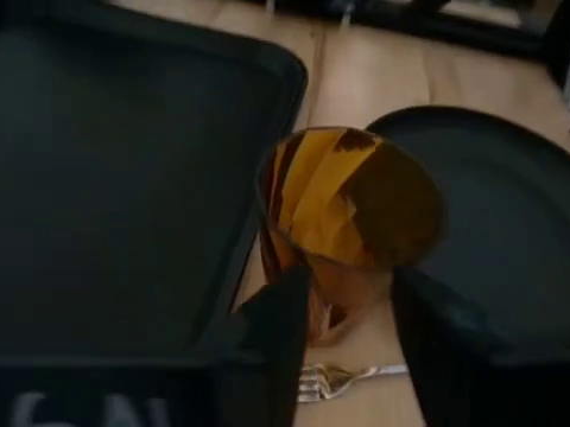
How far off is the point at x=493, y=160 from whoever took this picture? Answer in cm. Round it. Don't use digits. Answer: Thirty-nine centimetres
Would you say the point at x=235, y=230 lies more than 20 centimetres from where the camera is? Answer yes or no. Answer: Yes
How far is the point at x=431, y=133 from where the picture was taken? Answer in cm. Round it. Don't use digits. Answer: Forty centimetres
